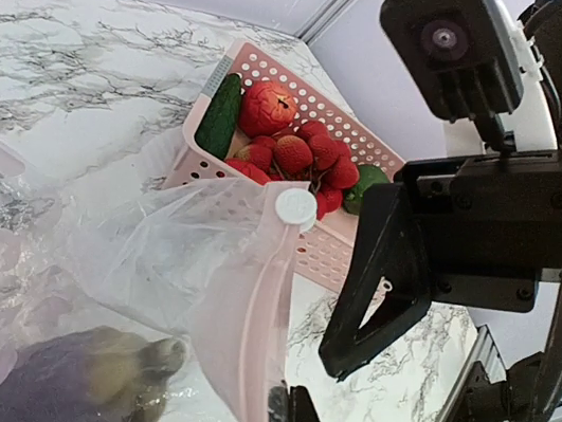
**Question:** 41 centimetres — is point (326, 382) closer than that to the camera?
**Answer:** yes

**Question:** So how much further back is point (192, 411) than point (479, 288), then?
**Answer:** 9.0 centimetres

**Question:** From where this photo was taken, how far away is point (333, 381)?
**Answer:** 32.2 centimetres

**Question:** how far is point (435, 279) from point (32, 107) in real life
**Answer:** 33.9 centimetres

**Question:** Camera-to-point (435, 279) range?
**Answer:** 15.3 centimetres

**Question:** Not the pixel distance, the real one: how far is point (479, 288) from point (192, 411)?
**Answer:** 21.0 centimetres

**Question:** Depth estimate for point (55, 77), please.
**Answer:** 29.0 centimetres

